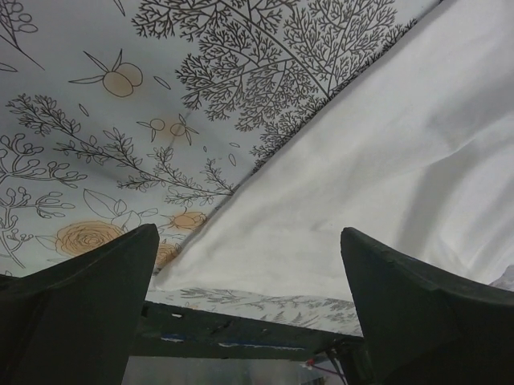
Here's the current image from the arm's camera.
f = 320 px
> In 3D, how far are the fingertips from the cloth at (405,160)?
About 11.4 centimeters.
